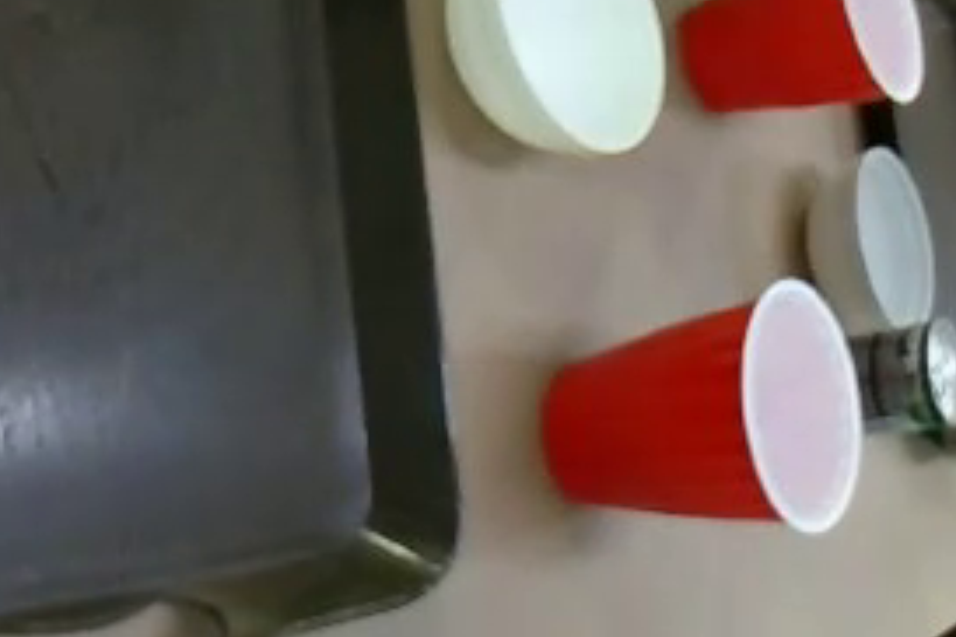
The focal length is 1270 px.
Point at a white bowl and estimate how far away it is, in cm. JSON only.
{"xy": [555, 15], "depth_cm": 49.3}
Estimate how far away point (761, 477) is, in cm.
44.9
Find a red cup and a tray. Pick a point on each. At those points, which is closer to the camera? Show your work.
Red cup: at (726, 418), depth ≈ 45.2 cm
Tray: at (1, 243), depth ≈ 33.8 cm
Depths: 33.8 < 45.2
Answer: tray
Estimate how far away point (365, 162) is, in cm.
44.5
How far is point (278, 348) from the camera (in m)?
0.413
